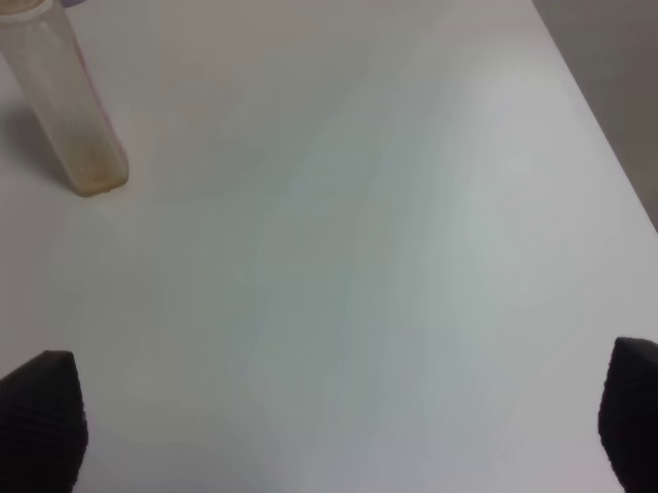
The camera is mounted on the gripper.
Prompt: How far from the tips of my gripper is the bottle at (39, 48)? Use a full sentence.
Response: The gap between the jaw tips and the bottle at (39, 48) is about 328 mm.

